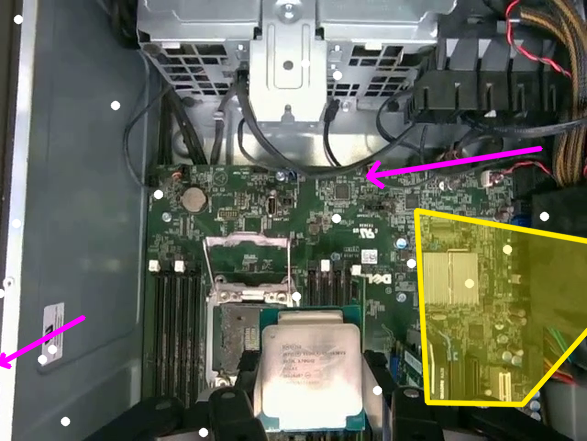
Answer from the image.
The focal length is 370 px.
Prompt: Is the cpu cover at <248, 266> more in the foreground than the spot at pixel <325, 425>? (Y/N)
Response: N

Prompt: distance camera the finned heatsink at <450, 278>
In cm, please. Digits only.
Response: 28.9

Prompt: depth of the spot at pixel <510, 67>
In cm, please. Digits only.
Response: 23.4

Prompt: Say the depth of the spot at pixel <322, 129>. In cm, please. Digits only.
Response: 31.9

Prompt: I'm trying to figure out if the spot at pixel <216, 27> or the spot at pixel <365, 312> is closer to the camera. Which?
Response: spot at pixel <216, 27>

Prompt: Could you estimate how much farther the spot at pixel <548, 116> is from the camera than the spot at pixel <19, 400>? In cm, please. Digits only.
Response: 7.0

